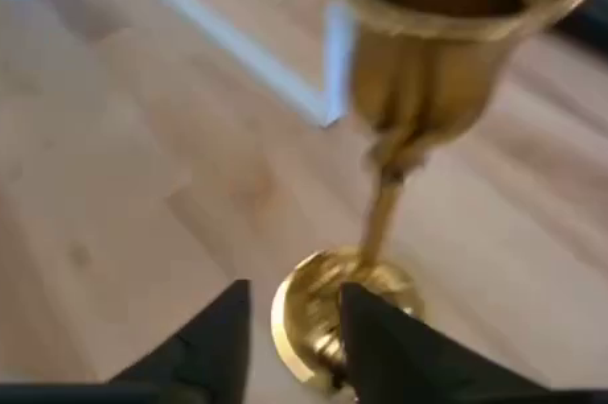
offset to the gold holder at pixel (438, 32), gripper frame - 1.5 cm to the right; 6.0 cm up; 3.0 cm back
